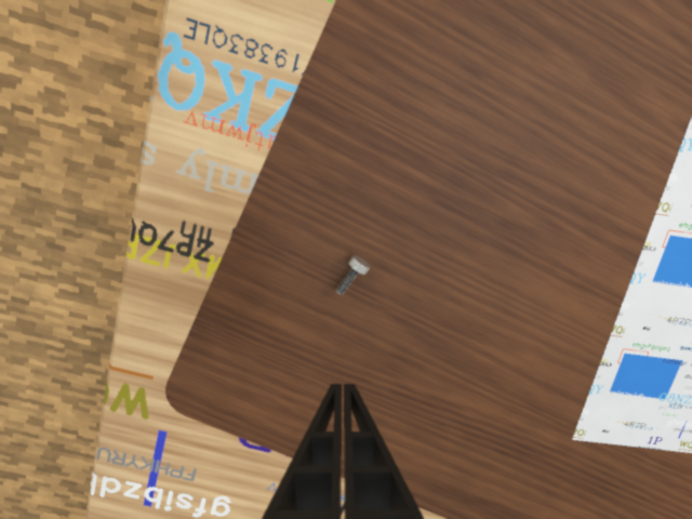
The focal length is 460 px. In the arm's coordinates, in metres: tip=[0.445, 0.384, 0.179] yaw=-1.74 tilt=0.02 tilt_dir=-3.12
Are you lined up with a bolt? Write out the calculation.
Bolt: at (357, 267)
Going straight down, the gripper lands at: (341, 262)
Offset right in the picture ≈ 0.007 m
Offset up in the picture ≈ 0.000 m
Picture right, in the arm's axes = (cos(yaw), sin(yaw)) = (cos(-1.74), sin(-1.74)) = (-0.168, -0.986)
Picture up, in the arm's axes = (-sin(yaw), cos(yaw)) = (0.986, -0.168)
Move = offset right * picture right + offset up * picture up = 0.007 * (-0.168, -0.986) + 0.000 * (0.986, -0.168) = (-0.001, -0.007) m
Goal = tip + move = (0.445, 0.384) + (-0.001, -0.007) = (0.444, 0.377) m
Length of the move = sqrt((-0.001)^2 + (-0.007)^2) = 0.007 m
Lined up (within 0.02 m)? 0.007 < 0.02, so yes
